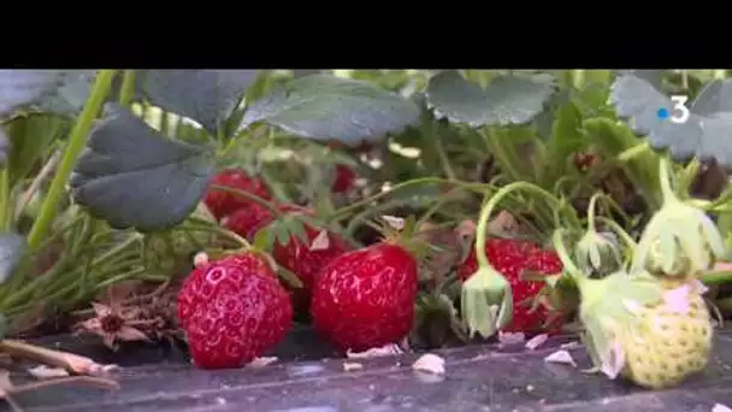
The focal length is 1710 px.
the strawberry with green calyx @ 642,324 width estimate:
0.03 metres.
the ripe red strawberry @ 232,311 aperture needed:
0.03 metres.
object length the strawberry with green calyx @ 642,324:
0.05 metres.
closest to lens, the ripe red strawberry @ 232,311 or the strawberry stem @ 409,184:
The ripe red strawberry.
